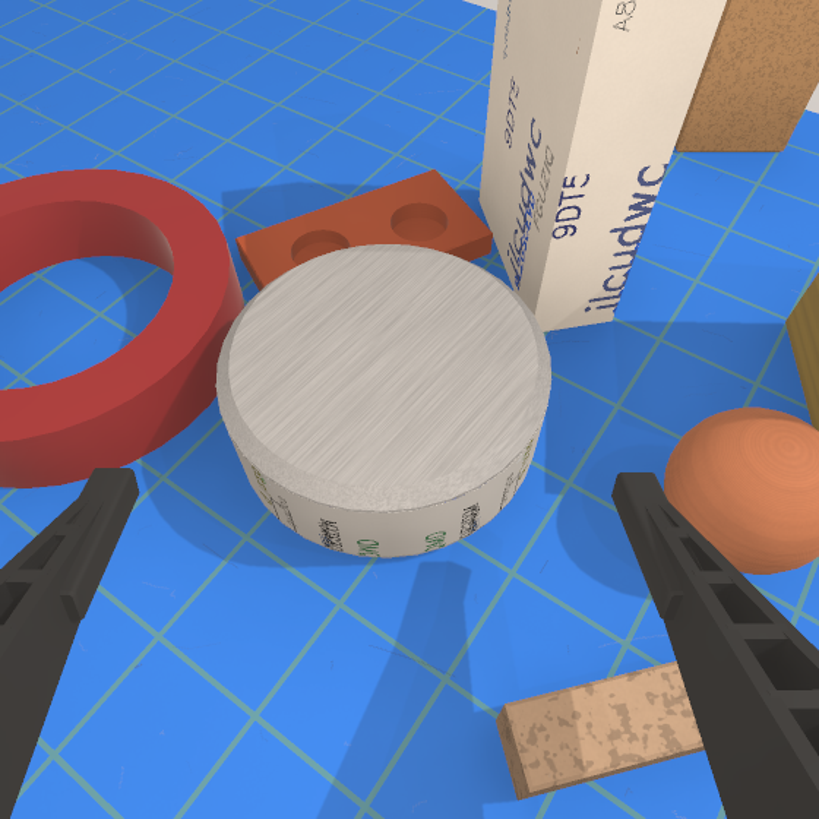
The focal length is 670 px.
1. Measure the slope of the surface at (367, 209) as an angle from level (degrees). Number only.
0
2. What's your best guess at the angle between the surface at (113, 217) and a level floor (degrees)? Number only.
90
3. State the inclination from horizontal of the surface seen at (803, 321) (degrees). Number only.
90
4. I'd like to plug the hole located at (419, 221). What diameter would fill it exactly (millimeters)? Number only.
20
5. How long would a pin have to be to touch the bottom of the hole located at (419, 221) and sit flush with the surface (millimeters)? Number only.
7
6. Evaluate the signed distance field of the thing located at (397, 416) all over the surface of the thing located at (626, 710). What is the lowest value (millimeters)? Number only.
41
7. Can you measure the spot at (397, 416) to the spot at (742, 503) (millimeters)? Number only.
78
